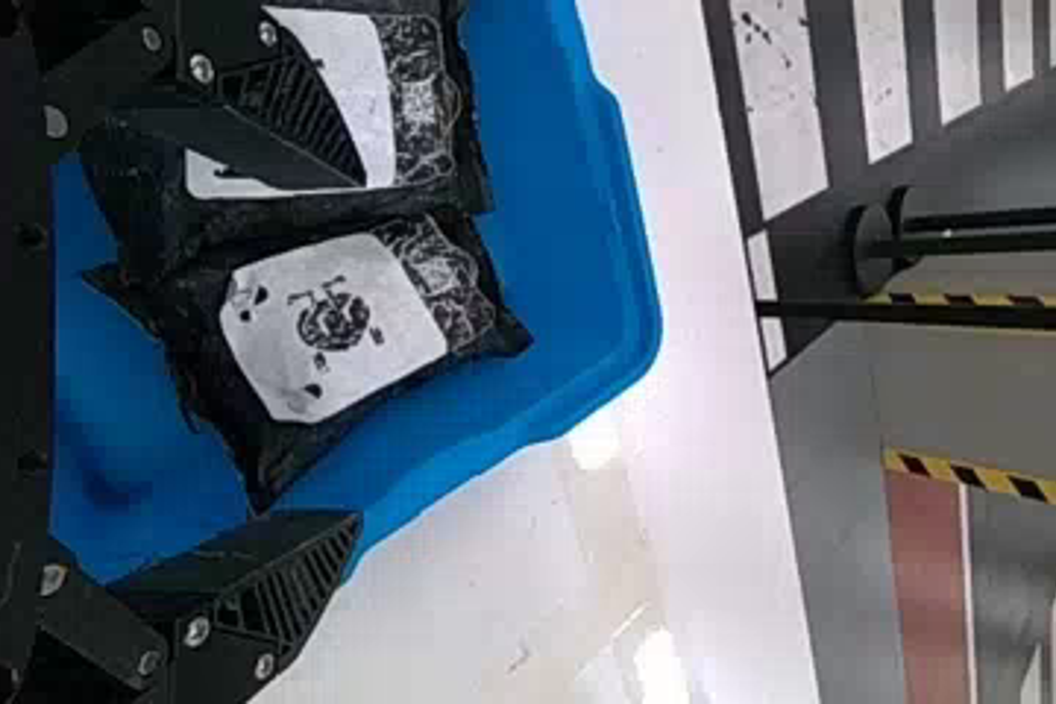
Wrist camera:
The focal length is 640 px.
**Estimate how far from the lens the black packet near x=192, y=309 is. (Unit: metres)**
0.193 metres

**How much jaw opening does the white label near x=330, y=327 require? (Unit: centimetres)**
6.2 centimetres

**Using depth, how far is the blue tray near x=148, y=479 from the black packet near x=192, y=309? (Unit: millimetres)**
65 millimetres

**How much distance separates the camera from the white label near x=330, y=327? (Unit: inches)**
8.3 inches

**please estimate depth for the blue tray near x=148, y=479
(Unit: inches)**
8.3 inches

